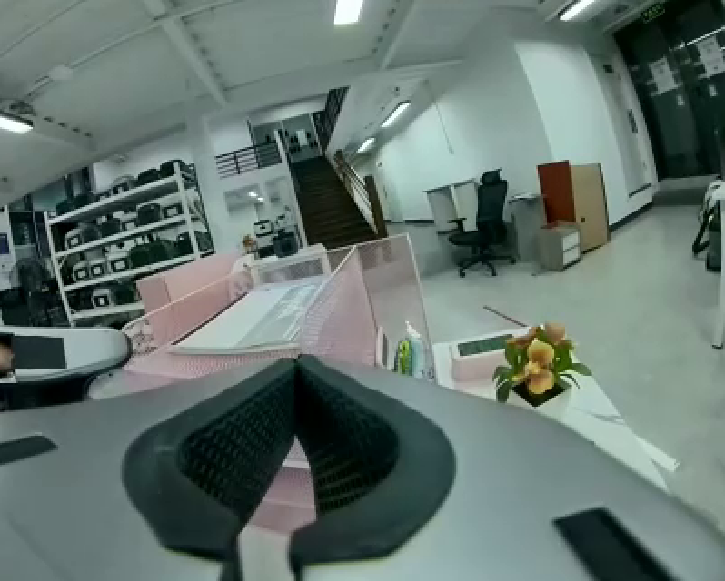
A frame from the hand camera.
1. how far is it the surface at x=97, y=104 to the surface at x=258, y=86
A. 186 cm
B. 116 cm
A
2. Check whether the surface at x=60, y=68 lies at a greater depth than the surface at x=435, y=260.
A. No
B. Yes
A
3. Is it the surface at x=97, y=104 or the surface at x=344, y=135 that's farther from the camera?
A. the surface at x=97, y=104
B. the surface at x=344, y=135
B
